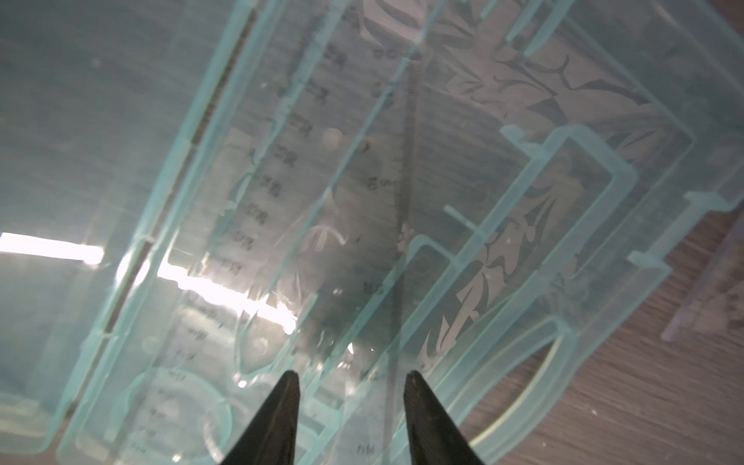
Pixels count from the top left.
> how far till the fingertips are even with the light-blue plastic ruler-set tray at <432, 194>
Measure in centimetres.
Around 2.7 cm.
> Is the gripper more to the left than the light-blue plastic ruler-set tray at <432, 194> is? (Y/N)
Y.
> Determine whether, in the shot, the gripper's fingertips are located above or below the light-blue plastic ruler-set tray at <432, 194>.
Below.
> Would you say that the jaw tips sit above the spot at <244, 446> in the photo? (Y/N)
Y.
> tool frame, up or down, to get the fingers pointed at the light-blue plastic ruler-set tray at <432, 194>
Up.
